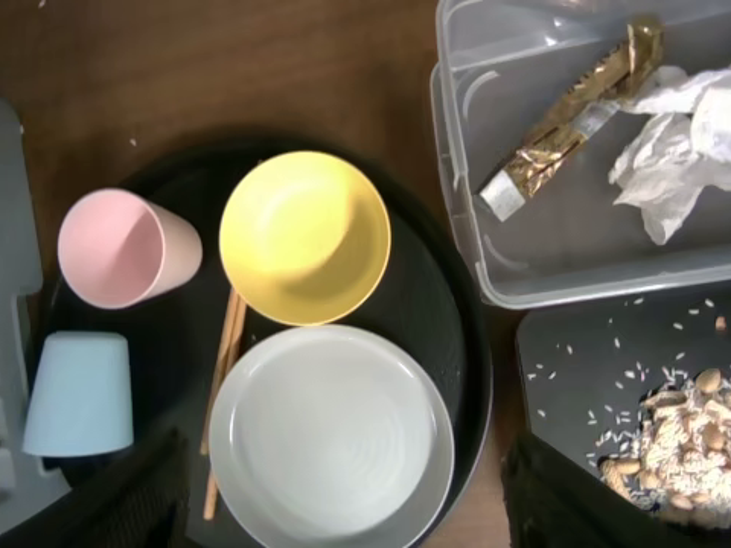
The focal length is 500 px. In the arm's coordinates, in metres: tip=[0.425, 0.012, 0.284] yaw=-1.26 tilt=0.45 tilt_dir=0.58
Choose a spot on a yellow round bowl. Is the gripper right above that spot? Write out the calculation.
Yellow round bowl: pixel (306, 218)
Going straight down, the gripper lands at: (394, 322)
Gap right in the image ≈ -0.067 m
Gap up in the image ≈ 0.079 m
Image right, in the arm's axes = (cos(yaw), sin(yaw)) = (cos(-1.26), sin(-1.26)) = (0.306, -0.952)
Image up, in the arm's axes = (-sin(yaw), cos(yaw)) = (0.952, 0.306)
Move = gap right × image right + gap up × image up = -0.067 × (0.306, -0.952) + 0.079 × (0.952, 0.306) = (0.055, 0.088) m
New position = tip + move = (0.425, 0.012) + (0.055, 0.088) = (0.480, 0.100) m
Distance to move = √(0.055² + 0.088²) = 0.104 m
Lined up (within 0.02 m)? 0.104 ≥ 0.02, so no
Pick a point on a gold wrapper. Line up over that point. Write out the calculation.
Gold wrapper: pixel (584, 108)
Going straight down, the gripper lands at: (394, 322)
Gap right in the image ≈ 0.131 m
Gap up in the image ≈ 0.151 m
Image right, in the arm's axes = (cos(yaw), sin(yaw)) = (cos(-1.26), sin(-1.26)) = (0.306, -0.952)
Image up, in the arm's axes = (-sin(yaw), cos(yaw)) = (0.952, 0.306)
Move = gap right × image right + gap up × image up = 0.131 × (0.306, -0.952) + 0.151 × (0.952, 0.306) = (0.184, -0.079) m
New position = tip + move = (0.425, 0.012) + (0.184, -0.079) = (0.609, -0.067) m
Distance to move = √(0.184² + (-0.079)²) = 0.200 m
Lined up before moving (within 0.02 m)? 0.200 ≥ 0.02, so no
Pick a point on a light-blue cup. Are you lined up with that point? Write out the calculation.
Light-blue cup: pixel (79, 416)
Going straight down, the gripper lands at: (394, 322)
Gap right in the image ≈ -0.223 m
Gap up in the image ≈ -0.066 m
Image right, in the arm's axes = (cos(yaw), sin(yaw)) = (cos(-1.26), sin(-1.26)) = (0.306, -0.952)
Image up, in the arm's axes = (-sin(yaw), cos(yaw)) = (0.952, 0.306)
Move = gap right × image right + gap up × image up = -0.223 × (0.306, -0.952) + (-0.066) × (0.952, 0.306) = (-0.131, 0.192) m
New position = tip + move = (0.425, 0.012) + (-0.131, 0.192) = (0.294, 0.204) m
Distance to move = √((-0.131)² + 0.192²) = 0.232 m
Lined up (within 0.02 m)? 0.232 ≥ 0.02, so no
